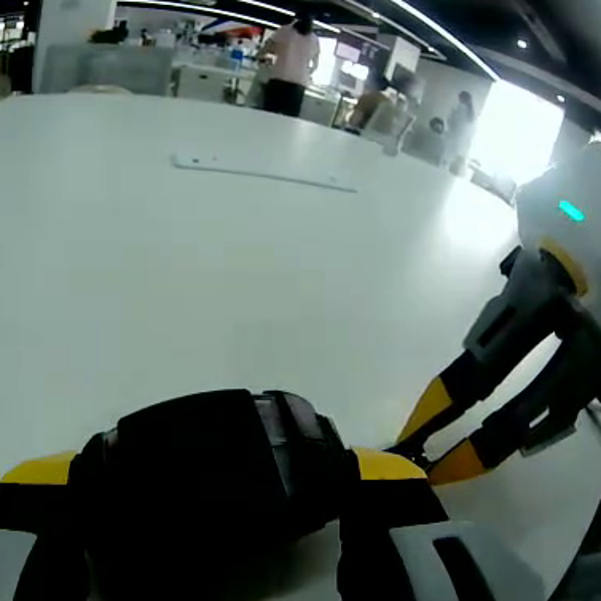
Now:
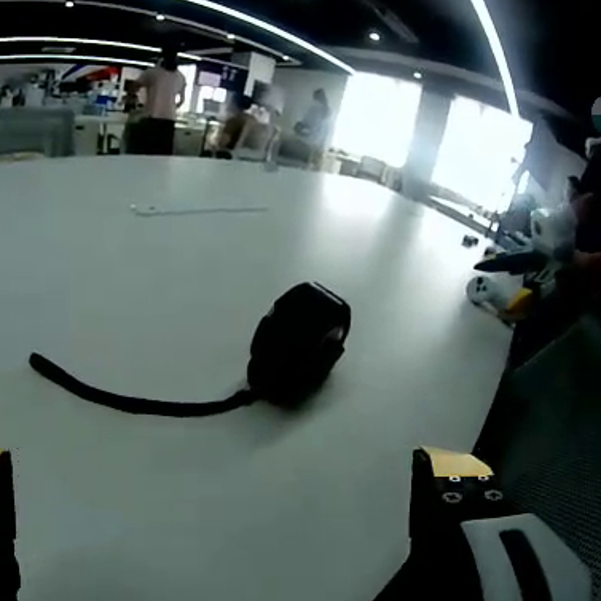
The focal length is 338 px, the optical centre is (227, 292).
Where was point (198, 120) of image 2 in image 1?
[335, 94]
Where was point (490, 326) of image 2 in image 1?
[592, 446]
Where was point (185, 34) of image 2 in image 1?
[330, 5]
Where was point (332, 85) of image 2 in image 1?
[478, 90]
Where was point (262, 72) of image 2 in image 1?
[405, 59]
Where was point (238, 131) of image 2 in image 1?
[370, 111]
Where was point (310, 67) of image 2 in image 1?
[455, 65]
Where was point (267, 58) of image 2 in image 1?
[412, 45]
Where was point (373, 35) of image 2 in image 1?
[521, 43]
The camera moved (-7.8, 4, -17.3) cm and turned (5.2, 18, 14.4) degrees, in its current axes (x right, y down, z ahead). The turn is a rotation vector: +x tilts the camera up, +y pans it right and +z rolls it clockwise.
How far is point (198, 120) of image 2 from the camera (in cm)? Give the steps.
Match in image 1: (335, 94)
Lens distortion: too large to triangulate
Depth by eye ≈ 372.4 cm
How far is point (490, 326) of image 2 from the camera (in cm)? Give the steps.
Match in image 1: (592, 446)
Lens distortion: too large to triangulate
Depth by eye ≈ 47.1 cm
